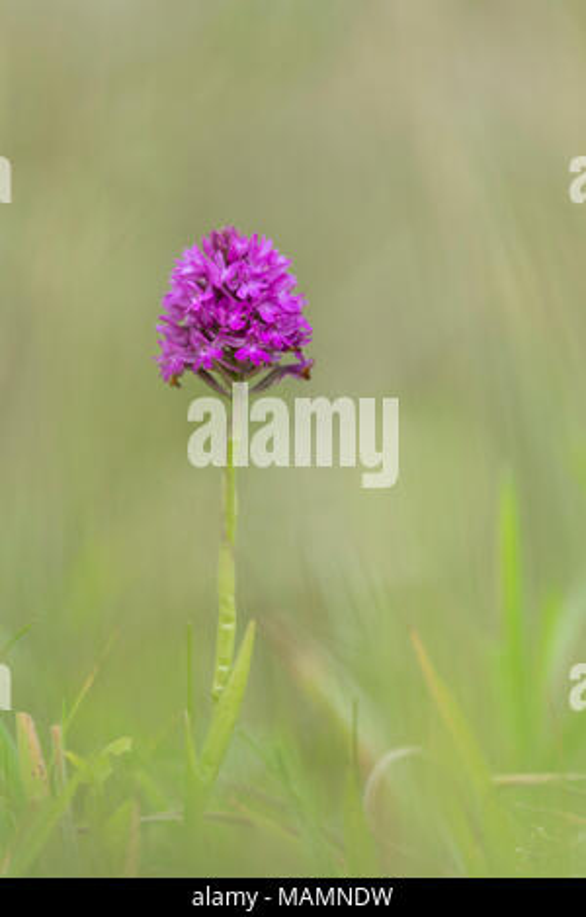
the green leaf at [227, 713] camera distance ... 44 centimeters.
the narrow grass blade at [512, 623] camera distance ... 47 centimeters.
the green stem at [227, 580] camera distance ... 46 centimeters.
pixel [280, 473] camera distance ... 61 centimeters.
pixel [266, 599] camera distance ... 59 centimeters.
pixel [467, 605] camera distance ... 53 centimeters.
